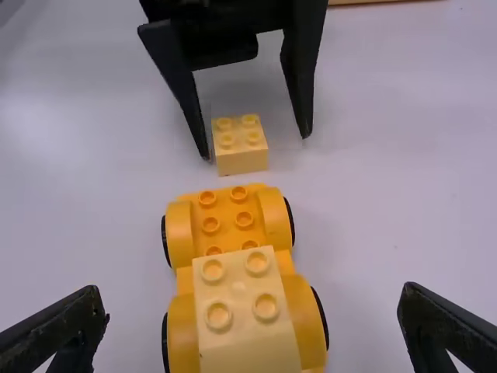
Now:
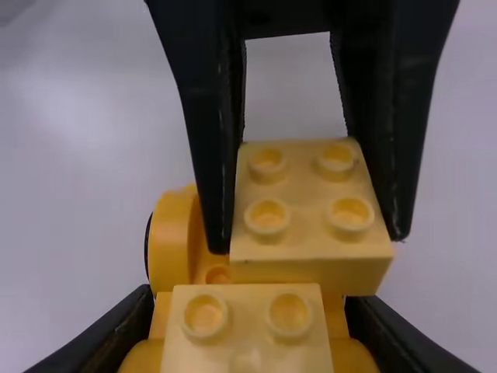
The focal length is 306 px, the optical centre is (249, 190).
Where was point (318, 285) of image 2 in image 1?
[271, 246]
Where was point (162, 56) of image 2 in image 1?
[140, 82]
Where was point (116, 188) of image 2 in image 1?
[120, 198]
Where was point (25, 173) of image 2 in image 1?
[40, 190]
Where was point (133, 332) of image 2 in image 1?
on the gripper
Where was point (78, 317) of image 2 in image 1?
[109, 292]
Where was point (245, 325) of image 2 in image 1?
[233, 271]
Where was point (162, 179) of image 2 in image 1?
[156, 188]
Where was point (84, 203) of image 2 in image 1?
[96, 211]
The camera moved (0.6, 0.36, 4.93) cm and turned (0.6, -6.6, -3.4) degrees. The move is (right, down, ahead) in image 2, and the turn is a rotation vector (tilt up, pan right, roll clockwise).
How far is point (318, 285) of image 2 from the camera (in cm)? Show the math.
Same point in image 1: (271, 246)
Lens distortion: small
With the camera's turn undone = (271, 246) rotated by (-0.6, 6.6, 3.4) degrees = (303, 252)
Disparity in y = 252 - 285 = -33 px
Pixels from centre = 252 - 190 = 62 px
Depth = (focal length * move down - pixels from centre * move ahead) / disparity = (306 * 0.36 - 62 * 4.93) / (-33) = (110.16 - 305.66) / (-33) = -195.5 / (-33) = 5.9 cm
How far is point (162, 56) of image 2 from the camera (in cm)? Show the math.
Same point in image 1: (140, 82)
Lens distortion: small
With the camera's turn undone = (140, 82) rotated by (-0.6, 6.6, 3.4) degrees = (185, 84)
Disparity in y = 84 - 56 = 28 px
Pixels from centre = 84 - 190 = -106 px
Depth = (focal length * move down - pixels from centre * move ahead) / disparity = (306 * 0.36 - (-106) * 4.93) / 28 = (110.16 - (-522.58)) / 28 = 632.74 / 28 = 22.6 cm
